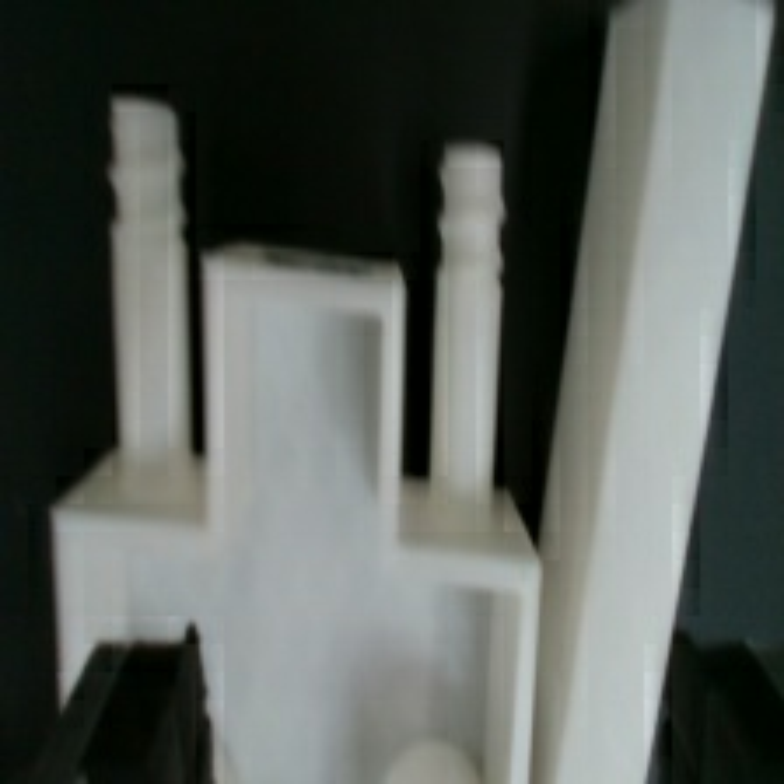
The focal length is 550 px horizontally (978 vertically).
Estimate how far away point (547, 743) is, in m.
0.128
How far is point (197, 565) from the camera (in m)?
0.140
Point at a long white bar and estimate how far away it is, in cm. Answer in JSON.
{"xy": [649, 386], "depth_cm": 11.2}
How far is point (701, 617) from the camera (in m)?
0.152
